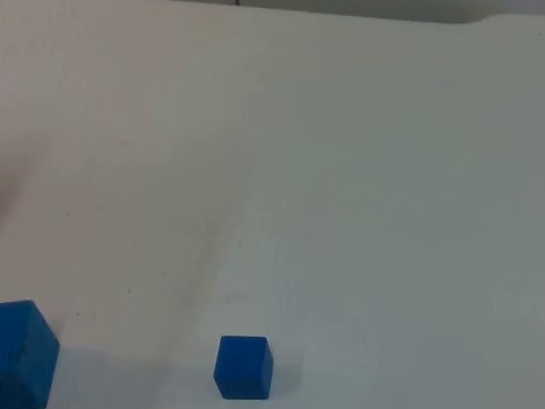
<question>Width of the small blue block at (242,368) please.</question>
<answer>roughly 3.2 cm</answer>
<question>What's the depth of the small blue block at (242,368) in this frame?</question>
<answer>Roughly 35.9 cm from the viewpoint.</answer>
